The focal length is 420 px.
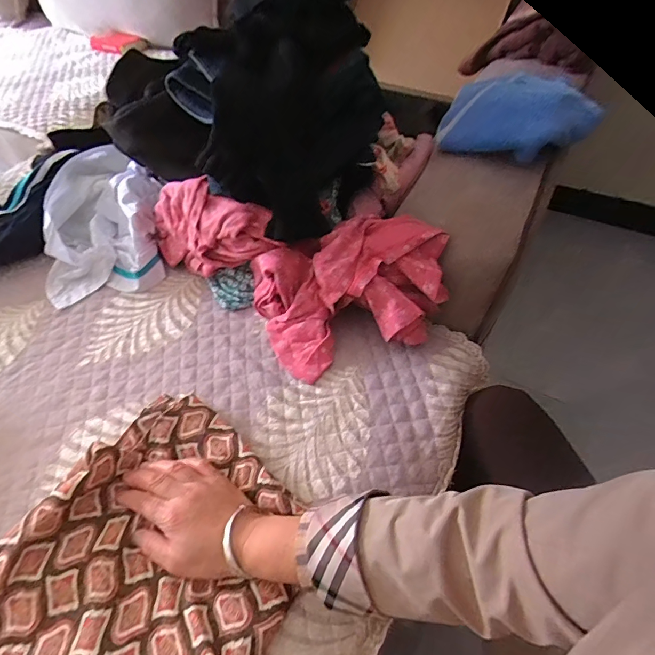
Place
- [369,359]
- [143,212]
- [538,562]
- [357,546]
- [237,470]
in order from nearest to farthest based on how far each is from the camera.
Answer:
[538,562], [357,546], [237,470], [369,359], [143,212]

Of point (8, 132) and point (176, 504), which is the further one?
point (8, 132)

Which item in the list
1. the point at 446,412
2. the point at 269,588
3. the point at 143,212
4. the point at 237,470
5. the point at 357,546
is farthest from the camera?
the point at 143,212

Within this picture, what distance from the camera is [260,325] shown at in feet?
1.97

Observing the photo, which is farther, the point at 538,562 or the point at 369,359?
the point at 369,359

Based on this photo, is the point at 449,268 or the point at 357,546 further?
the point at 449,268

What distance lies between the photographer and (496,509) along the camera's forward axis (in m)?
0.30

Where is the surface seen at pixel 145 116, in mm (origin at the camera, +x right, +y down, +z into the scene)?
(-259, -301, 595)

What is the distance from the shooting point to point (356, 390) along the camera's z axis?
1.725ft

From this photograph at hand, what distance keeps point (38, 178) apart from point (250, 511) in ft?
2.15

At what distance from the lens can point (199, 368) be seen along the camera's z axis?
54.9 cm

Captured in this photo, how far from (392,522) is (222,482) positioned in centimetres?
19.1

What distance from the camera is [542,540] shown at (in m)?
0.27

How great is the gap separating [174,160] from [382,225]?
12.75 inches

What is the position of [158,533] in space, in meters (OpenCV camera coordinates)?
(-0.162, 0.197, 0.398)

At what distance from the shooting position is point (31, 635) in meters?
0.35

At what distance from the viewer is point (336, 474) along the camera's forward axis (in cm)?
46.1

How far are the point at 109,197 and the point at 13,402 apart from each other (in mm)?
365

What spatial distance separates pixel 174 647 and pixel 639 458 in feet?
3.72

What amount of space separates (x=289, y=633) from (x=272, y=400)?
0.24 m

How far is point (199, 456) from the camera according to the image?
0.46m

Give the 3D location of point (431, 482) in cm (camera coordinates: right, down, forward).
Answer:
(11.8, 17.6, 47.3)

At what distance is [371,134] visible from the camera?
0.66 meters
